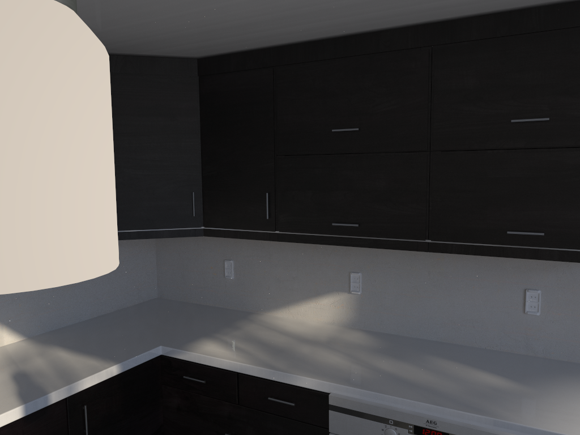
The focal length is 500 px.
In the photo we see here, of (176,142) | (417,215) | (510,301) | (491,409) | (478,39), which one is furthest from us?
(176,142)

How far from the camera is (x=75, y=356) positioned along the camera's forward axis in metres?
2.26

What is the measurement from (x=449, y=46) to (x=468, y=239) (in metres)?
0.75

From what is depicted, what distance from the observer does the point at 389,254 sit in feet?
8.15

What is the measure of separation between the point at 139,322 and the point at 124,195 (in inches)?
28.9

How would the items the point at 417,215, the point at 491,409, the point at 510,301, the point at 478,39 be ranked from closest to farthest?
1. the point at 491,409
2. the point at 478,39
3. the point at 417,215
4. the point at 510,301

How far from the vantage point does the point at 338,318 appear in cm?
266

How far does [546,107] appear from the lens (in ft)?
5.88

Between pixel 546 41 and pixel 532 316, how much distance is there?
1.14 m

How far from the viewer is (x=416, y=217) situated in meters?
2.06

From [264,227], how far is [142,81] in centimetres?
94

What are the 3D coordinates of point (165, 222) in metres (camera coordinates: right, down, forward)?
(-0.64, -0.01, 2.57)

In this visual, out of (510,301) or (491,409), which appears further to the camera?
(510,301)

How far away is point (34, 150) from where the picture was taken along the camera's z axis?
0.68 feet

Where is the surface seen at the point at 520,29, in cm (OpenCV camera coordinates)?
(83, -70, 181)

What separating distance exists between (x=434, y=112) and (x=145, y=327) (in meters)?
1.80

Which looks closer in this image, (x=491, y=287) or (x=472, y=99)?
(x=472, y=99)

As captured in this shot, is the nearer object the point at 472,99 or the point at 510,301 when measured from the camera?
the point at 472,99

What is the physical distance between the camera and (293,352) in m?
2.28

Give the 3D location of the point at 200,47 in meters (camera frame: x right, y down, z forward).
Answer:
(-0.42, -0.83, 2.34)

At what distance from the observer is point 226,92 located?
2.47m

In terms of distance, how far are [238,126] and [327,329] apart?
3.70ft

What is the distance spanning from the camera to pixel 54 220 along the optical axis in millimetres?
216
